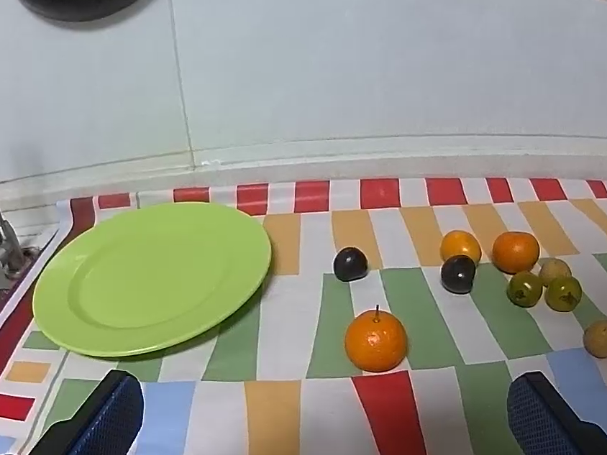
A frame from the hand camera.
Prompt: Tell me the width of the orange near x=375, y=336 in the real world.
Response: 4.0 cm

Prompt: What is the depth value of the orange near x=375, y=336?
Response: 26.9 cm

Prompt: So how far away from us is the green plate in this picture?
Response: 36.9 cm

